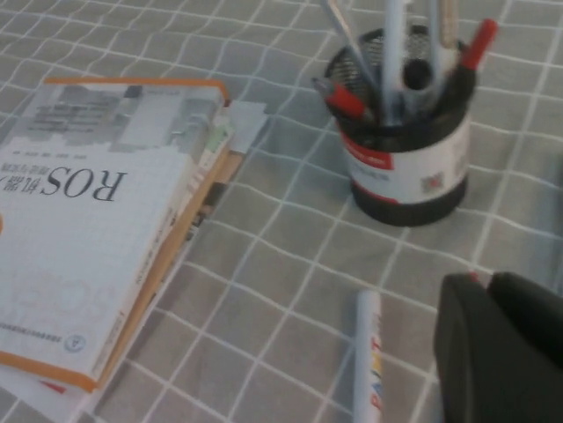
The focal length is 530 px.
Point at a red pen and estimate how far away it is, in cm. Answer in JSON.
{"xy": [332, 92], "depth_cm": 30.3}
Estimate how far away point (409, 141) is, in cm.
31.1
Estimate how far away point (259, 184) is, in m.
0.423
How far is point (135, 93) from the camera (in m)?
0.457
